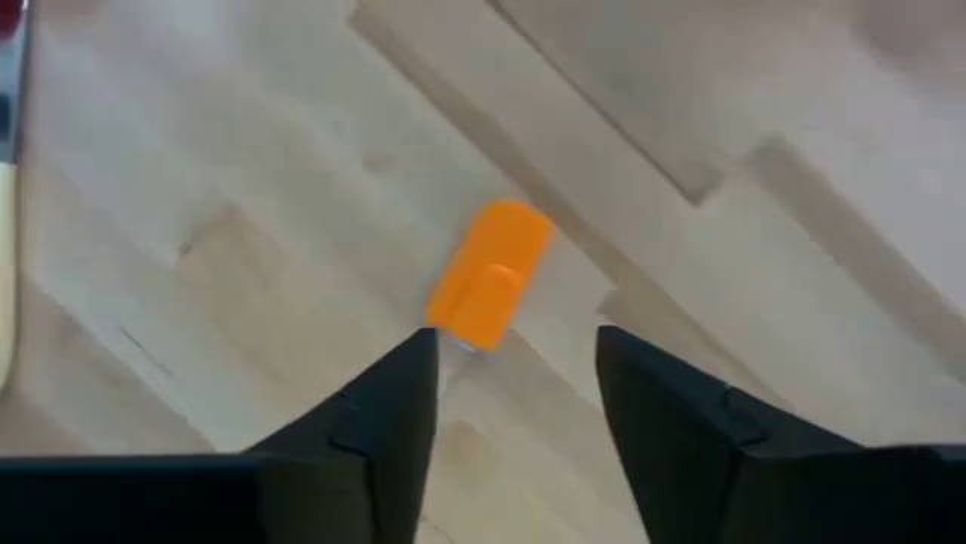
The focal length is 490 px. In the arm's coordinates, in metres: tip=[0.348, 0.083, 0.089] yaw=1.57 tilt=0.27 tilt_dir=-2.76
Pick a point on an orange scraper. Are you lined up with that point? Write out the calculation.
Orange scraper: at (488, 277)
Going straight down, the gripper lands at: (530, 287)
Offset right in the picture ≈ -0.017 m
Offset up in the picture ≈ 0.004 m
Picture right, in the arm's axes = (cos(yaw), sin(yaw)) = (cos(1.57), sin(1.57)) = (0.001, 1.000)
Picture up, in the arm's axes = (-sin(yaw), cos(yaw)) = (-1.000, 0.001)
Move = offset right × picture right + offset up × picture up = -0.017 × (0.001, 1.000) + 0.004 × (-1.000, 0.001) = (-0.004, -0.017) m
Target = tip + move = (0.348, 0.083) + (-0.004, -0.017) = (0.344, 0.066) m
Length of the move = √((-0.004)² + (-0.017)²) = 0.017 m
Lined up (within 0.02 m)? 0.017 < 0.02, so yes
